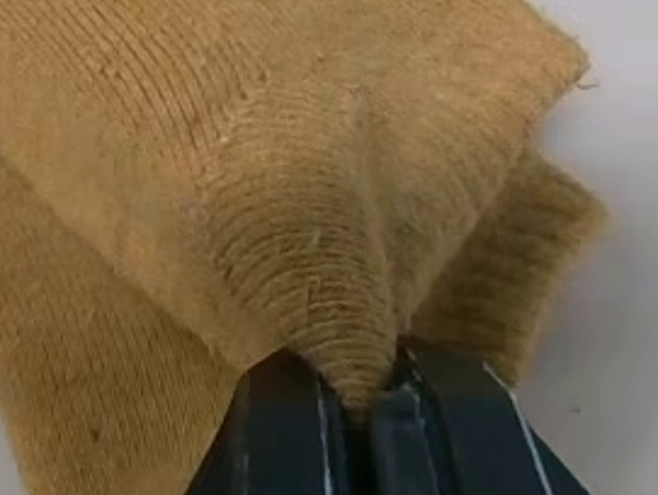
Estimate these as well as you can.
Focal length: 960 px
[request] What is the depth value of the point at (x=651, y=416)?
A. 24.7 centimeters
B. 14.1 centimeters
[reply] B
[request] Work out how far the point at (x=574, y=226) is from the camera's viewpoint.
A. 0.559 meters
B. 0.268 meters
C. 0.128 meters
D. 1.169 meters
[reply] C
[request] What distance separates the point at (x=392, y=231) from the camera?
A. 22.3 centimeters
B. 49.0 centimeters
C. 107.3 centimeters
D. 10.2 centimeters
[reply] D
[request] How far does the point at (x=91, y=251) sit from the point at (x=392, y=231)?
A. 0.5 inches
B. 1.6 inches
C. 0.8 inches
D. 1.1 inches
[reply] B
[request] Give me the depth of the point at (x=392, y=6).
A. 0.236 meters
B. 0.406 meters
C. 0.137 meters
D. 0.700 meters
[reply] C
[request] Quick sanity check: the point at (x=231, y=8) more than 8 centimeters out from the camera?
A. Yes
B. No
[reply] A
